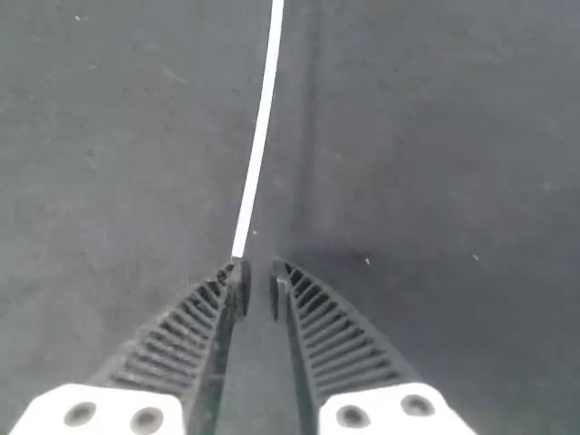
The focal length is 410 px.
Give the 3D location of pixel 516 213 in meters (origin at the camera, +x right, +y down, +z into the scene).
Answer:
(0.071, 0.000, 0.127)

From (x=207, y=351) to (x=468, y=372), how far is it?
8.4cm

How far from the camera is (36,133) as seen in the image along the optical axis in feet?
0.467

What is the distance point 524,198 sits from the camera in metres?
0.127

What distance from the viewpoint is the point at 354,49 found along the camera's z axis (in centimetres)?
13.2

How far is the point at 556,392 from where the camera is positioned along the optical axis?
0.124 meters

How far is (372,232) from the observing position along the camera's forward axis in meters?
0.131

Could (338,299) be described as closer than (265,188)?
Yes

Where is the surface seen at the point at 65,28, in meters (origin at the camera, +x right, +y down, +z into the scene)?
(-0.075, -0.063, 0.142)

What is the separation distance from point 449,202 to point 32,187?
13.9 centimetres

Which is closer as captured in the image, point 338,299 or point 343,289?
point 338,299

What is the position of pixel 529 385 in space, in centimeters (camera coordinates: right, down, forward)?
(7.4, 5.3, 12.5)

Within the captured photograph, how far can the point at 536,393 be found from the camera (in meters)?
0.125

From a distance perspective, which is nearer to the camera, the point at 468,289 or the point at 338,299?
the point at 338,299

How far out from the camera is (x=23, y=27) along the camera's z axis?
0.144m

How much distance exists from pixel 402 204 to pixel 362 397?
69 mm

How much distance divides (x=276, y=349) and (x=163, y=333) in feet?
0.160

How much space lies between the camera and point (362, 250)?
0.131m

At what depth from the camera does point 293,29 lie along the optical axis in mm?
134

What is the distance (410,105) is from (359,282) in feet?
0.191

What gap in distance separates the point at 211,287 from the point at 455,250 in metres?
0.075
